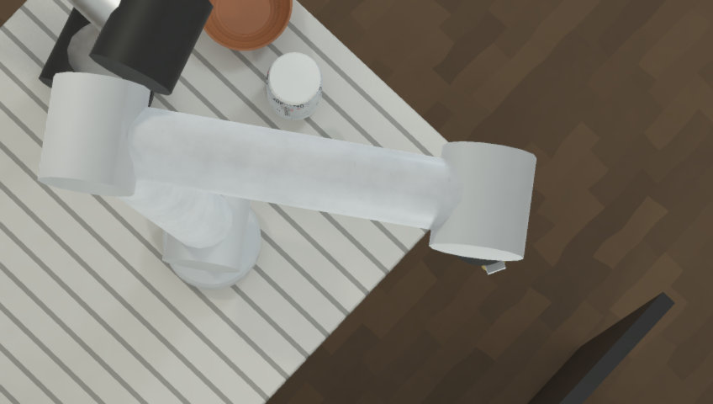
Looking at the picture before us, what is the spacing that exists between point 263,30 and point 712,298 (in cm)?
98.9

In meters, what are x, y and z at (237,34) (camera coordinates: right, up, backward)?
(-0.157, 0.221, -3.098)

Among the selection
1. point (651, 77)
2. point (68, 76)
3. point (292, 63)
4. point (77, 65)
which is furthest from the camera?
point (651, 77)

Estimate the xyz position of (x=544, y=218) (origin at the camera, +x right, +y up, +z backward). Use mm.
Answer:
(297, -26, -3716)

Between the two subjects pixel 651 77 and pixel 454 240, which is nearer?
pixel 454 240

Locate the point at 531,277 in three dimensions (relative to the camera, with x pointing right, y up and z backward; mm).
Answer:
(276, -118, -3703)

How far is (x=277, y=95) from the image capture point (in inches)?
117.31

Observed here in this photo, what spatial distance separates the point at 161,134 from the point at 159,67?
208 mm

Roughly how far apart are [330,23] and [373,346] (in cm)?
52.0

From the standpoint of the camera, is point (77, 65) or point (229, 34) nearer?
point (77, 65)

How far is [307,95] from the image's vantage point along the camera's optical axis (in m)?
2.981

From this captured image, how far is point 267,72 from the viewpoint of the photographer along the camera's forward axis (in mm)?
3003

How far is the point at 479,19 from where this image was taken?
3759 mm

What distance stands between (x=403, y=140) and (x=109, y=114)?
2.814 feet

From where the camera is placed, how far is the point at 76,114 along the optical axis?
2.284 m

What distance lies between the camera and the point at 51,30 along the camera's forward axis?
3098mm

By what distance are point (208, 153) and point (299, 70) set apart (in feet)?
2.255

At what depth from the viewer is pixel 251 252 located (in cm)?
302.8

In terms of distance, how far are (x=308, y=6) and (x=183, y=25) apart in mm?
1257

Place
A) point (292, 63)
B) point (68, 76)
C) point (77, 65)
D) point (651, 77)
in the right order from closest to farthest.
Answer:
point (68, 76) → point (77, 65) → point (292, 63) → point (651, 77)

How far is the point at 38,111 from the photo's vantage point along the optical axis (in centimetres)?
308.2

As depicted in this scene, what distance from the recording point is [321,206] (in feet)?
7.721

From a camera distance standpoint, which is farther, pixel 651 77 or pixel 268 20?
pixel 651 77
